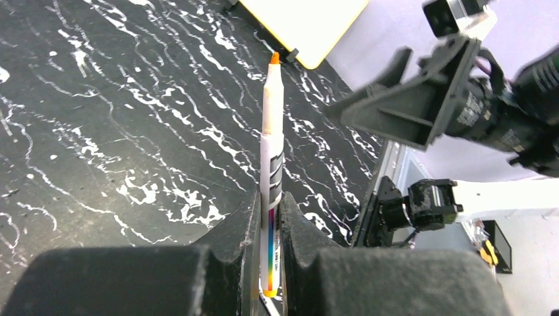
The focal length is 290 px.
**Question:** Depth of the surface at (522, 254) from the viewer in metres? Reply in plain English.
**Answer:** In camera coordinates, the surface at (522, 254) has a depth of 2.272 meters.

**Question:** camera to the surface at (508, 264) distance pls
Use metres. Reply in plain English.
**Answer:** The photo places the surface at (508, 264) at a depth of 2.195 meters.

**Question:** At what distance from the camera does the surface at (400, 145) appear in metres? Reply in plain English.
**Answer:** The surface at (400, 145) has a depth from the camera of 0.768 meters.

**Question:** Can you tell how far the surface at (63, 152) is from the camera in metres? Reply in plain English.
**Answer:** The camera is separated from the surface at (63, 152) by 0.295 meters.

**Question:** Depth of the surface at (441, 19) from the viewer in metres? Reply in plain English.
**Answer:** The camera is separated from the surface at (441, 19) by 0.277 meters.

